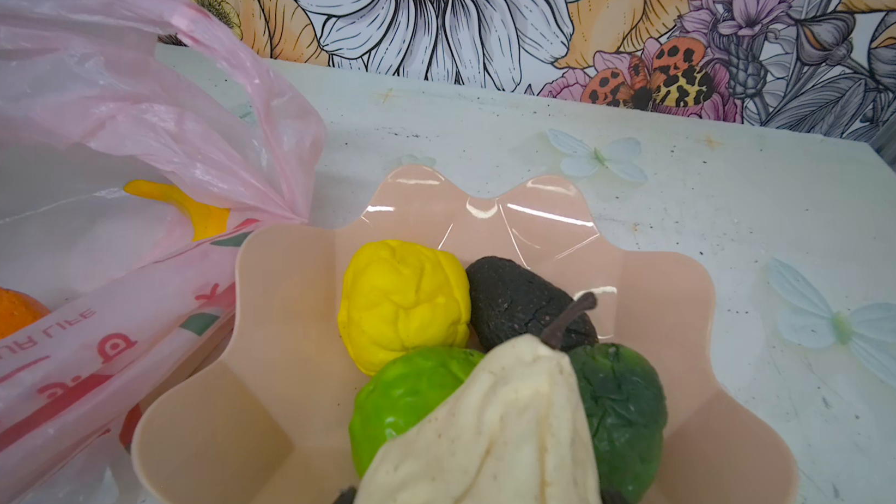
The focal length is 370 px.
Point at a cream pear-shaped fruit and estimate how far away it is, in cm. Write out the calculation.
Location: (494, 436)
Edges: (365, 472), (597, 472)
Span in pixels = 597 − 365 = 232 px
Actual span ≈ 5.3 cm
Distance from the camera = focal length × actual span / span in pixels = 370 × 5.3 / 232 = 8.5 cm
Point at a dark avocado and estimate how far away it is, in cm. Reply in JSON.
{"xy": [521, 300], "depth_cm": 19.0}
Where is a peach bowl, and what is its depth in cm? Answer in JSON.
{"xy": [476, 205], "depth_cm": 24.3}
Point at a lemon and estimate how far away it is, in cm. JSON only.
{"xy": [404, 300], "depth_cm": 16.9}
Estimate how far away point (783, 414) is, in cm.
22.6
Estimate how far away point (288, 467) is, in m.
0.16
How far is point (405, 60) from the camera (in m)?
0.46
